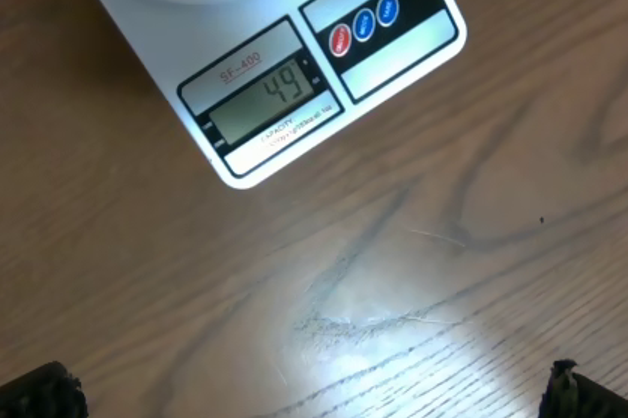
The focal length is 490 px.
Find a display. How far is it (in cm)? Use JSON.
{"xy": [274, 93], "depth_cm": 24.9}
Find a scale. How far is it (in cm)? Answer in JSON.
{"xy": [277, 62], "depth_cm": 24.4}
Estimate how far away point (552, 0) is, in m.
0.271
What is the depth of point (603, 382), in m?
0.299
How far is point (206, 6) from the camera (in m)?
0.233
